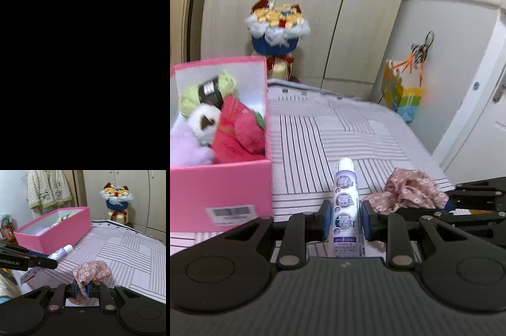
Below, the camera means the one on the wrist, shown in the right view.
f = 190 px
camera distance: the tube near (344,196) less than the spot at (202,52)? Answer: Yes
Find out if the red plush near (238,129) is farther than 40 centimetres from the camera Answer: No
How far into the scene is the spot at (413,305), counting from the camera in cm? Answer: About 3.9 centimetres
the depth at the yarn ball near (208,90) in cm? Answer: About 25.4 centimetres
I need the actual distance from the red plush near (238,129) to the yarn ball near (208,90), not the on-screen one. (in cm) Answer: About 12.9 centimetres
Which is closer to where the photo was taken from, the spot at (360,192) or the spot at (203,229)? Answer: The spot at (203,229)
I'd like to know which is nearer the camera: the spot at (251,24) or the spot at (336,75). Answer: The spot at (251,24)
